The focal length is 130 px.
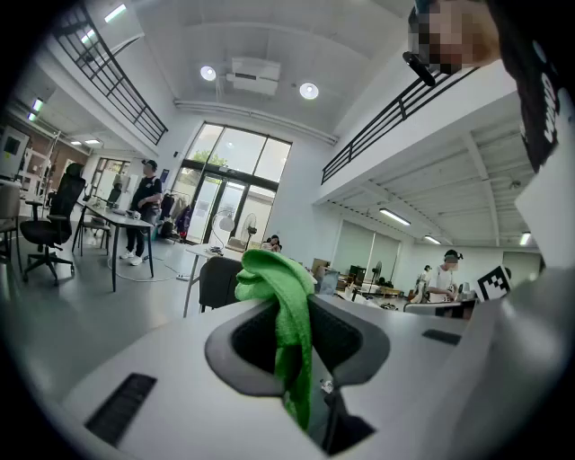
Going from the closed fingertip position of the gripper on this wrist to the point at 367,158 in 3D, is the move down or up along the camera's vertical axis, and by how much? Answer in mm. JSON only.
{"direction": "up", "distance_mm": 1234}

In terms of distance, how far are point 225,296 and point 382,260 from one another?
6.124 metres

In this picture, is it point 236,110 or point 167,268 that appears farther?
point 236,110

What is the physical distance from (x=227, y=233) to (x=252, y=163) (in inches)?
99.07

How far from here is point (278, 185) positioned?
4.290 meters

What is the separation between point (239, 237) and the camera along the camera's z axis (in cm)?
412.7

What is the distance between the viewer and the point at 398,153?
4.336 feet

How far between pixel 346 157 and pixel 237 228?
3.728 metres

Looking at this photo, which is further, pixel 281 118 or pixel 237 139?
pixel 237 139

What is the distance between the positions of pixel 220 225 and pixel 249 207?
3281 millimetres

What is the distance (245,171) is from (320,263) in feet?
13.057

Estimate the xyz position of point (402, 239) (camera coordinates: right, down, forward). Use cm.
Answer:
(513.0, 49.5, 510.2)

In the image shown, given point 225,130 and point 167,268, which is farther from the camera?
point 225,130

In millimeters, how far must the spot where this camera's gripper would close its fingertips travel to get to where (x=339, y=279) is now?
4909

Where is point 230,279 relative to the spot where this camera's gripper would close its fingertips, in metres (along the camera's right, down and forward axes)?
(-0.383, 0.274, 0.686)

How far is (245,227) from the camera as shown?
3184 millimetres

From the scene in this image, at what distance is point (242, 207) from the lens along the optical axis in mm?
4205

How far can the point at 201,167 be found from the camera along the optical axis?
12.900 feet

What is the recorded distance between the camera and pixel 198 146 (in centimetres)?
398.9

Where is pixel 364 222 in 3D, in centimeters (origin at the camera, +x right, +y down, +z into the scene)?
(282.5, -23.3, 475.9)

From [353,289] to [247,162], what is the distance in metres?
4.722

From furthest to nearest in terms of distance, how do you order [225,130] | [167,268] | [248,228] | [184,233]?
[225,130] → [184,233] → [248,228] → [167,268]

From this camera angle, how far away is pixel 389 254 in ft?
16.804

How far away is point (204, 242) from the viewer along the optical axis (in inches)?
153.65

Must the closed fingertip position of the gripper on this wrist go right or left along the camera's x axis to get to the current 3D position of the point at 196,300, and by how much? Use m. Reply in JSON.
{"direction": "left", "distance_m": 1.265}

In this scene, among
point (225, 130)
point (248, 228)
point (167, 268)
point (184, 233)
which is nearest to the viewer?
point (167, 268)

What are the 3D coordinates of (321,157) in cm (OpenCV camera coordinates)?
(114.3, -256.1, 451.7)
